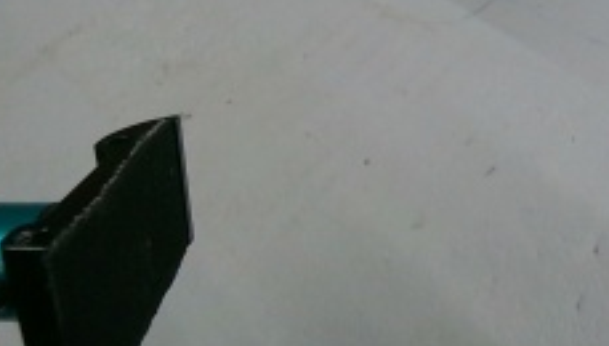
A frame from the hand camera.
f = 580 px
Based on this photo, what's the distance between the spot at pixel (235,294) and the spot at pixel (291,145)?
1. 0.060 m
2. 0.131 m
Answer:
1
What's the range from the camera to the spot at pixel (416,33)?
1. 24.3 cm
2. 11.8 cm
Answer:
1
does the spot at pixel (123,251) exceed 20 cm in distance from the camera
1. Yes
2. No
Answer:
2
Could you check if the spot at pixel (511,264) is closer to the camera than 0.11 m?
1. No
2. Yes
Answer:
1
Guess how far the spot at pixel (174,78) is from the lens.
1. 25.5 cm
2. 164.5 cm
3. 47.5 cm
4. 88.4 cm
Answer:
1
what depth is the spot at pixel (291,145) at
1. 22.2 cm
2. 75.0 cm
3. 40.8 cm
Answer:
1
